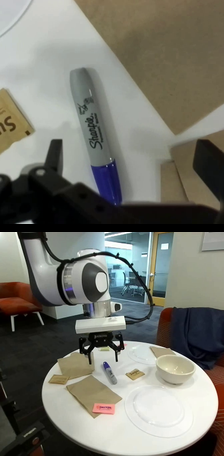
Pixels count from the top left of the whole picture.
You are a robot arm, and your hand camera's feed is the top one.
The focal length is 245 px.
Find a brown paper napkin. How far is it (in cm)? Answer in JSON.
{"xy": [180, 60], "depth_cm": 20.1}
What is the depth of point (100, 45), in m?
0.202
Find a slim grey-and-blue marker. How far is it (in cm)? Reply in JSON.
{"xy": [95, 133], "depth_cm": 21.3}
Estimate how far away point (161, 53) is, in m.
0.200
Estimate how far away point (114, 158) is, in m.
0.232
